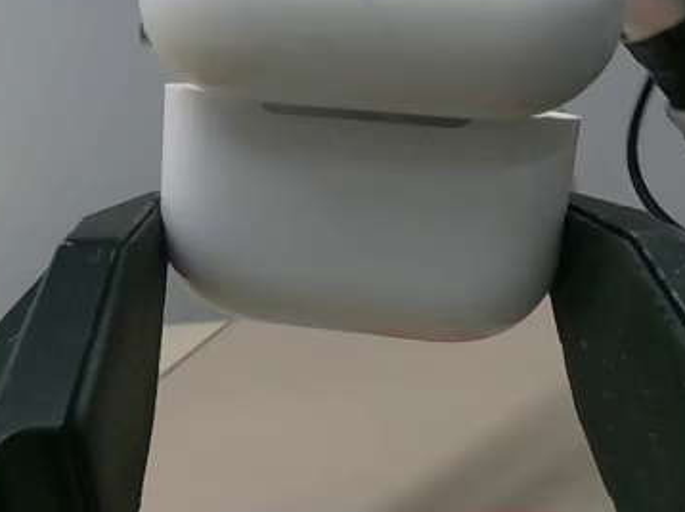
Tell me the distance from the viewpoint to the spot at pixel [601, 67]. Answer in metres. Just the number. 0.078
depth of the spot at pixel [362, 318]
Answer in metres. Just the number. 0.094
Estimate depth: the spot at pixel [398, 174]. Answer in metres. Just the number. 0.087
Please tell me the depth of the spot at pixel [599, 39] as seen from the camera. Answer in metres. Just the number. 0.075
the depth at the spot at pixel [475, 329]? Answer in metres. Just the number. 0.093
